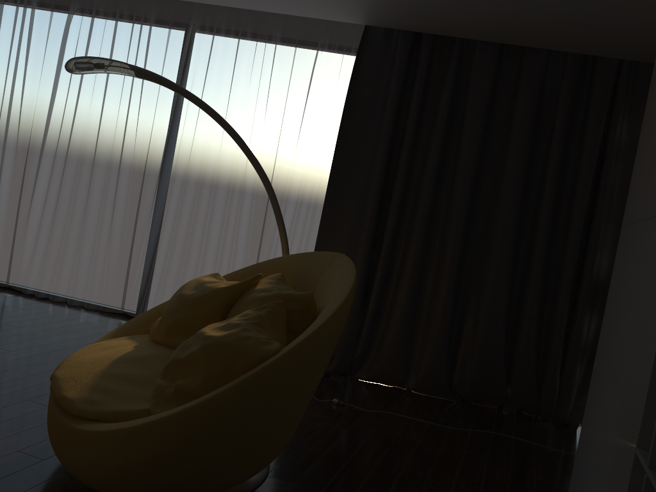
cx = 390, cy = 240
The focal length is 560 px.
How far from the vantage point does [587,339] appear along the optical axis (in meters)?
3.87

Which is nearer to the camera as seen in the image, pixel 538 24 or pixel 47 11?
pixel 538 24

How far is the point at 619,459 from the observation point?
1.88 metres

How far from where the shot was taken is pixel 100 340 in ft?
9.07

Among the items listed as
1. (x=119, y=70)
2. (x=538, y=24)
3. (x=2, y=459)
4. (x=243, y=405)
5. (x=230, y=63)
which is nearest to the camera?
(x=243, y=405)

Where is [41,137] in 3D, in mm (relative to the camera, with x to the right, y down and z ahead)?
(-2989, -883, 4832)

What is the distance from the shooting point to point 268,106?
4485mm

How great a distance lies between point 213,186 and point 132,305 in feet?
3.96

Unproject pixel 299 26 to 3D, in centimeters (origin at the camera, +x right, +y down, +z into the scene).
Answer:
(-72, -170, 447)

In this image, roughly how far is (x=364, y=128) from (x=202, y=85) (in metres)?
1.55

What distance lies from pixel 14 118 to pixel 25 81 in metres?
0.34

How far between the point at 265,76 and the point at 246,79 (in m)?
0.20

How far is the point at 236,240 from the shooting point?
4512 millimetres

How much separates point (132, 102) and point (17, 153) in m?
1.15

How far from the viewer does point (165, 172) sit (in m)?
4.62

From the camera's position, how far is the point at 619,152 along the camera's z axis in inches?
149

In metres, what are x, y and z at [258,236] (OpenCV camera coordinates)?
(-1.06, -0.03, 4.53)

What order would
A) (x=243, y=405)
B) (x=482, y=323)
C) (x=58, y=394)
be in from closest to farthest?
(x=243, y=405) → (x=58, y=394) → (x=482, y=323)

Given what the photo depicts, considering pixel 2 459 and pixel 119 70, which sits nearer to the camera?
pixel 2 459

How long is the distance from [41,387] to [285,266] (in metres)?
1.43

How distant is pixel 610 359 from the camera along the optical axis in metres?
2.40

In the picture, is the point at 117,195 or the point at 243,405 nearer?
the point at 243,405

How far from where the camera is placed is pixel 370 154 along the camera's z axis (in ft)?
13.3
